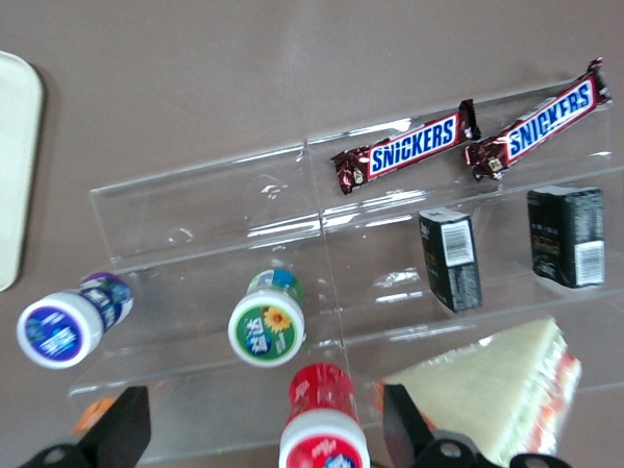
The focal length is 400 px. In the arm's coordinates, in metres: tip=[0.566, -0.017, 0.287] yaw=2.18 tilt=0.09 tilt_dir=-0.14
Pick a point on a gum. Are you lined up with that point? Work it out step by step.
Gum: at (267, 324)
Where the gripper would land: (303, 247)
Gap right in the picture ≈ -0.019 m
Gap up in the picture ≈ -0.023 m
Picture right, in the arm's axes = (cos(yaw), sin(yaw)) = (cos(2.18), sin(2.18)) = (-0.572, 0.820)
Picture up, in the arm's axes = (-sin(yaw), cos(yaw)) = (-0.820, -0.572)
Move = gap right × picture right + gap up × picture up = -0.019 × (-0.572, 0.820) + (-0.023) × (-0.820, -0.572) = (0.030, -0.002) m
New position = tip + move = (0.566, -0.017) + (0.030, -0.002) = (0.596, -0.019) m
Length of the move = √(0.030² + (-0.002)²) = 0.030 m
Lined up (within 0.02 m)? 0.030 ≥ 0.02, so no
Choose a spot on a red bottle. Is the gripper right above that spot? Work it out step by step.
Red bottle: at (321, 443)
Where the gripper would land: (303, 247)
Gap right in the picture ≈ 0.020 m
Gap up in the picture ≈ -0.073 m
Picture right, in the arm's axes = (cos(yaw), sin(yaw)) = (cos(2.18), sin(2.18)) = (-0.572, 0.820)
Picture up, in the arm's axes = (-sin(yaw), cos(yaw)) = (-0.820, -0.572)
Move = gap right × picture right + gap up × picture up = 0.020 × (-0.572, 0.820) + (-0.073) × (-0.820, -0.572) = (0.048, 0.058) m
New position = tip + move = (0.566, -0.017) + (0.048, 0.058) = (0.614, 0.041) m
Length of the move = √(0.048² + 0.058²) = 0.075 m
Lined up (within 0.02 m)? 0.075 ≥ 0.02, so no
